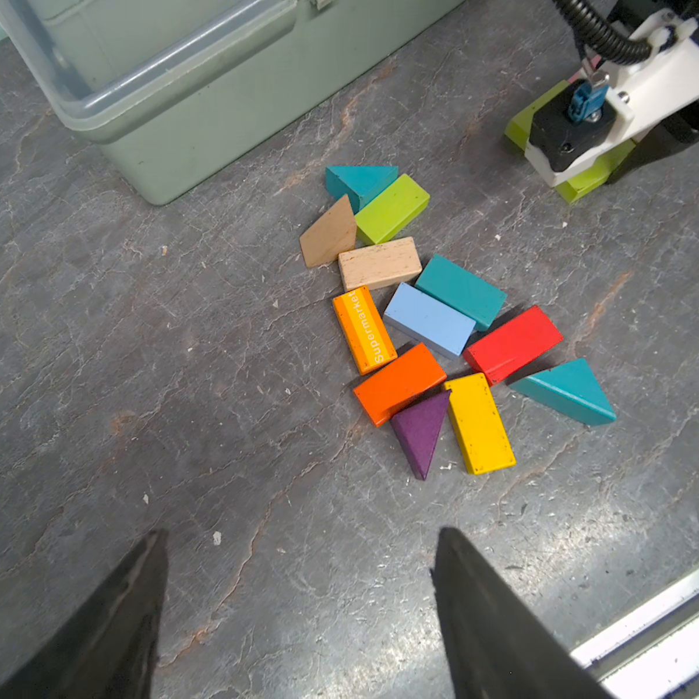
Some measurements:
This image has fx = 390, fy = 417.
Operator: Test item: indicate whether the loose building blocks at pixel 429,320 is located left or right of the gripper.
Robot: Right.
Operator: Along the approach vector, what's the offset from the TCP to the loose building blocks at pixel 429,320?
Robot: 19.8 centimetres.
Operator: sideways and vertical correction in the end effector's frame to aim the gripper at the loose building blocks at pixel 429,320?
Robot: 9.7 centimetres to the right, 3.0 centimetres down.
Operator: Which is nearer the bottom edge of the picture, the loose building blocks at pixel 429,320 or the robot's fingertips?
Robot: The robot's fingertips.
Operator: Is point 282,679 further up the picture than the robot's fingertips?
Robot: No.
